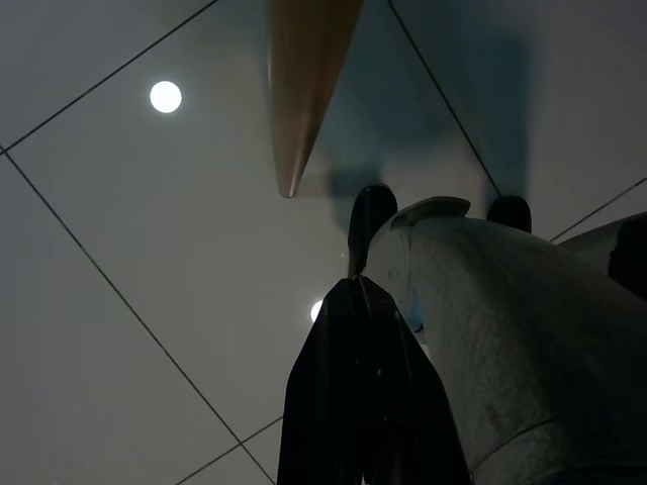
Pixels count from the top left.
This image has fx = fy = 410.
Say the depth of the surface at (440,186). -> 60.9 cm
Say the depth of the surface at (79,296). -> 63.7 cm
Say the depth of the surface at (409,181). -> 60.5 cm
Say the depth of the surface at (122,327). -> 64.8 cm
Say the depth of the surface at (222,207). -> 60.7 cm
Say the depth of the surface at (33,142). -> 58.6 cm
